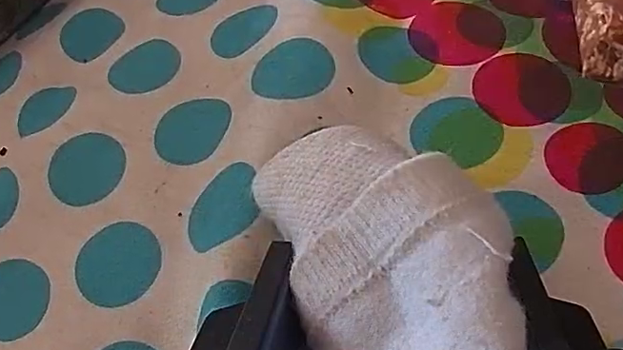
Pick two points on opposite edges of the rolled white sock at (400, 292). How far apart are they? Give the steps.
Actual size ≈ 3.8 cm
Edges: (303, 328), (511, 251)
Size in pixels = √((511 − 303)² + (328 − 251)²) = 222 px
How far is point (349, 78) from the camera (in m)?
0.165
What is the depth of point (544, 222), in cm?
13.6
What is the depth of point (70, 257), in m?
0.133
